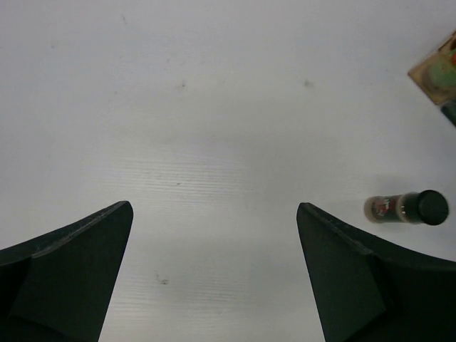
The maximum extent of the shaker near <406, 206> is roughly 0.11 m.
In reality, the shaker near <406, 206> is 0.04 m wide.
In this image, the depth of the shaker near <406, 206> is roughly 0.33 m.
